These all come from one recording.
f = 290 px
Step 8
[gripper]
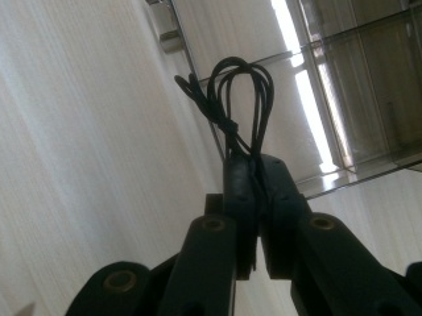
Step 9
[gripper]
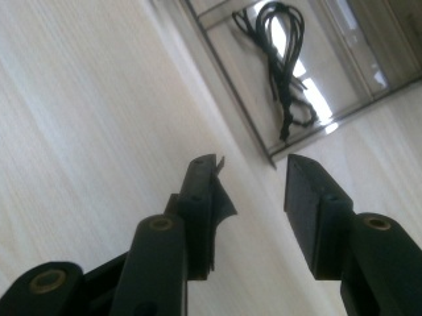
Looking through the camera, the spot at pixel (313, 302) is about 162 mm away.
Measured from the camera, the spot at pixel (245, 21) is 153 mm away.
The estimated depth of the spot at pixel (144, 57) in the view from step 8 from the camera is 162 mm.
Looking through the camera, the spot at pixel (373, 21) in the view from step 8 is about 158 mm away.
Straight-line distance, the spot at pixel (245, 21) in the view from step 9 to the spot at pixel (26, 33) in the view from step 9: 120 mm.
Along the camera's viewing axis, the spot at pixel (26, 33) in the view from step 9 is 161 mm out.
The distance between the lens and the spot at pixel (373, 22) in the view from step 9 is 148 mm.
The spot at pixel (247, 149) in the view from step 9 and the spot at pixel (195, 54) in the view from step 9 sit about 59 mm from each other.
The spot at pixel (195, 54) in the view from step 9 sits 156 mm from the camera.
